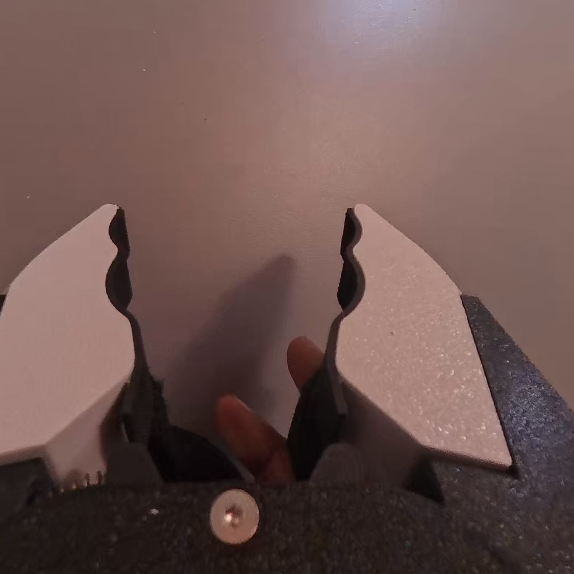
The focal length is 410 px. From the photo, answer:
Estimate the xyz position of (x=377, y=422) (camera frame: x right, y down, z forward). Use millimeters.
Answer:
(14, 21, 72)

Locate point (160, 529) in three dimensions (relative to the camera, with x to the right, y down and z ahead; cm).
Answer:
(-1.5, 2.8, 5.2)

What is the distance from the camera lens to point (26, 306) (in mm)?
81

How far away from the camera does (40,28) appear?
0.129 m

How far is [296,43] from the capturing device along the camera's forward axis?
17.2 cm

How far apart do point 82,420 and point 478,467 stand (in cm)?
6.0

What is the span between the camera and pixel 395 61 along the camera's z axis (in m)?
0.192

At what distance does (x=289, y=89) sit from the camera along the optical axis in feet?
0.554

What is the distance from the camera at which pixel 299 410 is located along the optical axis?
157 mm

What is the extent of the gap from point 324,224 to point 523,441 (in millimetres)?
113

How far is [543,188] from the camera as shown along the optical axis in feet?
0.726

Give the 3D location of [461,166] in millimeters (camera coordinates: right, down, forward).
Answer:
(82, -60, 202)

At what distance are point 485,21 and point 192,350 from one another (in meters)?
0.230

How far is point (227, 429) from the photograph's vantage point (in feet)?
0.469

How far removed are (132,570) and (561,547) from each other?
0.052 meters

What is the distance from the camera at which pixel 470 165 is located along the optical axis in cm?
20.4

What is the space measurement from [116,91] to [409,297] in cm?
12.6
